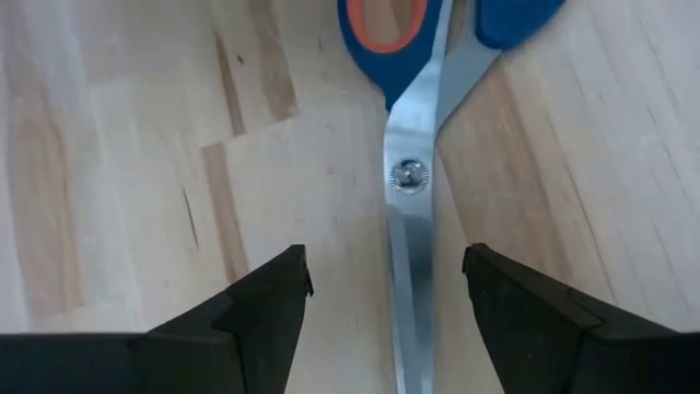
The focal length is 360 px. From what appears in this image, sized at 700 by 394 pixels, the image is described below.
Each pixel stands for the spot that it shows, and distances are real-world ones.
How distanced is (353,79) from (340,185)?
0.133 ft

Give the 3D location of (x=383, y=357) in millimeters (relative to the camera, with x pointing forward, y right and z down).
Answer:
(123, 9, 55)

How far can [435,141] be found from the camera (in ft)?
0.415

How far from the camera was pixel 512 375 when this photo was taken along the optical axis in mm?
80

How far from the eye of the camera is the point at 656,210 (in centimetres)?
11.4

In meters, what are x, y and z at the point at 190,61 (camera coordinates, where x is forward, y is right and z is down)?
(0.146, -0.069, -0.056)

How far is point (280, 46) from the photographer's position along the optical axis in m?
0.140

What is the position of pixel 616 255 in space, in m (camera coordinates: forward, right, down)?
(0.114, 0.084, 0.019)

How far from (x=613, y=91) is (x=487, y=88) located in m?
0.041

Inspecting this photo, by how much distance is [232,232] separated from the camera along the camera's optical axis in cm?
13.6

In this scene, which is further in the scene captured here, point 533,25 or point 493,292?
point 533,25

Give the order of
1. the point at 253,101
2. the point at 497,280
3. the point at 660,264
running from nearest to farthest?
the point at 497,280 < the point at 660,264 < the point at 253,101

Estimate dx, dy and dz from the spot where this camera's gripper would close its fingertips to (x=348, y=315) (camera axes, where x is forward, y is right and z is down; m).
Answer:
(0.017, -0.013, 0.023)

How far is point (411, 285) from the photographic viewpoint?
121 millimetres

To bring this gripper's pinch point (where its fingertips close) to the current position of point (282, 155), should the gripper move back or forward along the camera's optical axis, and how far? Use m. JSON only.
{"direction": "forward", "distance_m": 0.026}

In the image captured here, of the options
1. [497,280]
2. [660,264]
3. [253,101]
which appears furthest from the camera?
[253,101]

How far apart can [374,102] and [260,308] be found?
89mm

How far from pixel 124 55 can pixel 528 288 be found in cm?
17.6

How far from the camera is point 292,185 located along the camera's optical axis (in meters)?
0.134

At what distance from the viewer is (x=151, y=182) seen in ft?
0.471

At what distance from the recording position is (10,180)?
0.154 metres

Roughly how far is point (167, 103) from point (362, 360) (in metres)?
0.127

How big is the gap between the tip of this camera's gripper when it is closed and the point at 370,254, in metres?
0.019

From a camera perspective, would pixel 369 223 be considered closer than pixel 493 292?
No

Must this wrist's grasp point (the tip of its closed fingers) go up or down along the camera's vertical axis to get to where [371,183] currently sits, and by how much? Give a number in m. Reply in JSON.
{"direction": "up", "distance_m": 0.024}

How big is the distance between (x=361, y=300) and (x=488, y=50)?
0.099m

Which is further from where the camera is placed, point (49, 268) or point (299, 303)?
point (49, 268)
